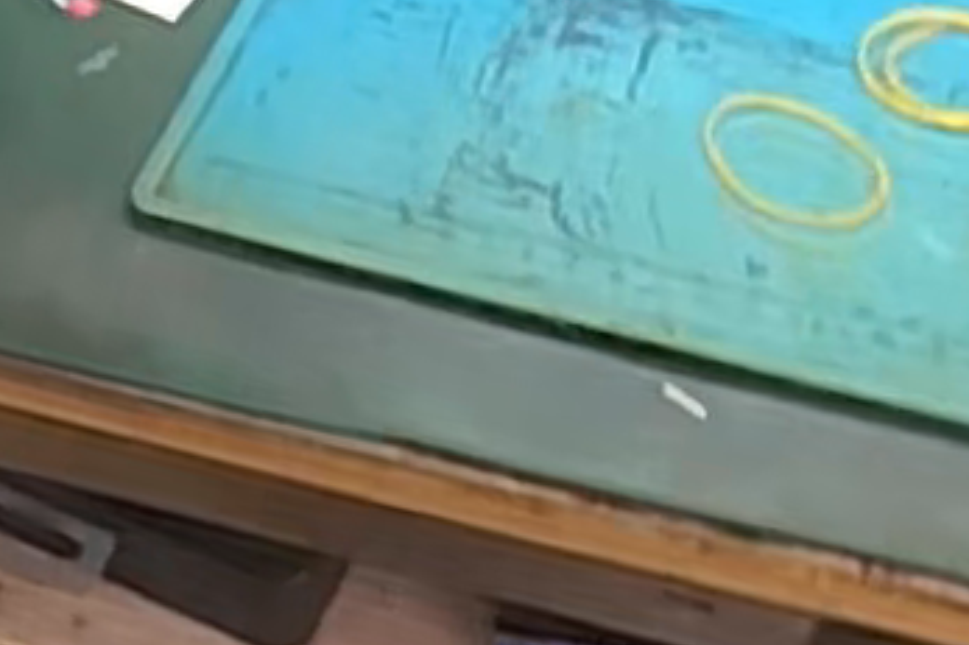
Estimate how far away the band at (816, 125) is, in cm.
44.7
